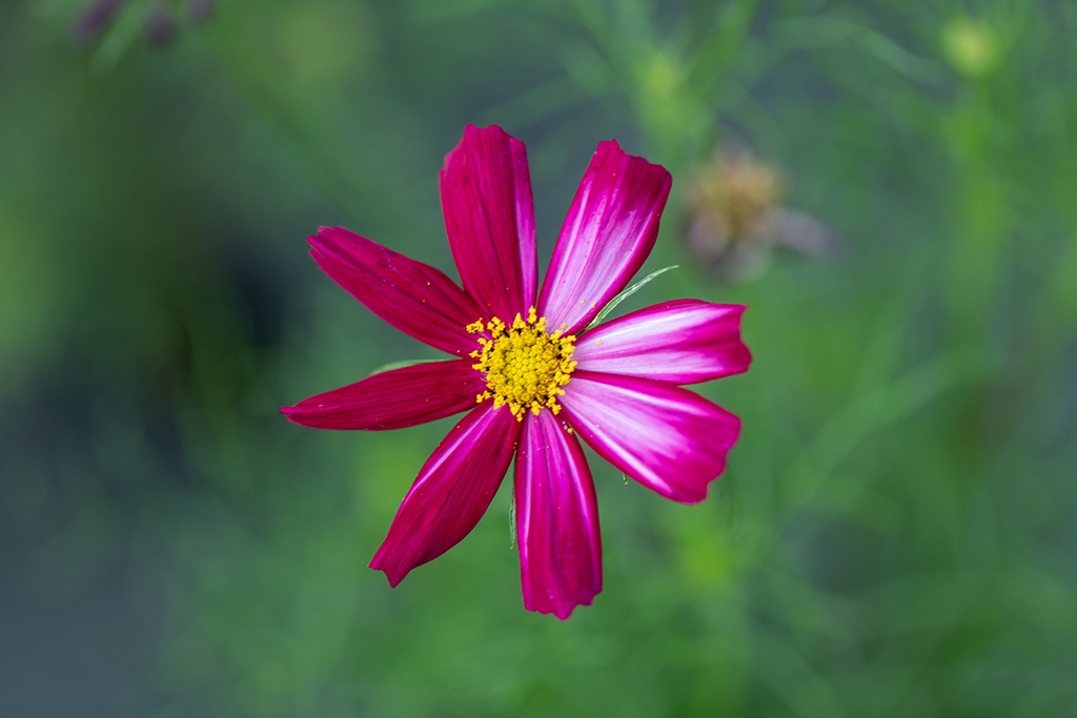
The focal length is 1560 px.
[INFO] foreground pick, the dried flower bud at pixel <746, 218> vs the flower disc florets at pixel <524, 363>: The flower disc florets.
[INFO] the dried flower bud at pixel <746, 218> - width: 0.9 inches.
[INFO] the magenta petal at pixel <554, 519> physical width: 0.4 inches.
